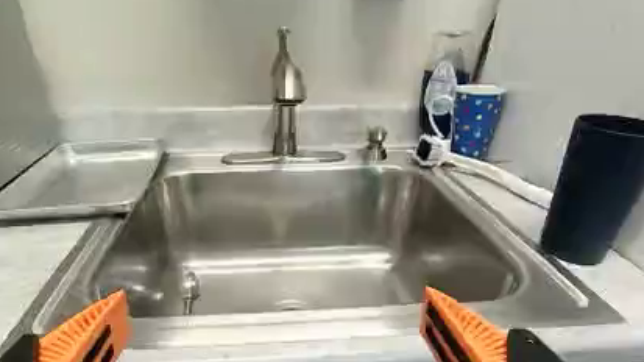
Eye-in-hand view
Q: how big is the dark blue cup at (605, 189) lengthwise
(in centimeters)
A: Approximately 18.4 cm
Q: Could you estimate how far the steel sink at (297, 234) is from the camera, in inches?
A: Approximately 31.6 in
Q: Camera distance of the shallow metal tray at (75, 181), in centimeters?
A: Approximately 69.2 cm
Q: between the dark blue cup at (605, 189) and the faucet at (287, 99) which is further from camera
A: The faucet
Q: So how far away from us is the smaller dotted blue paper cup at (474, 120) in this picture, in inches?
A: Approximately 27.8 in
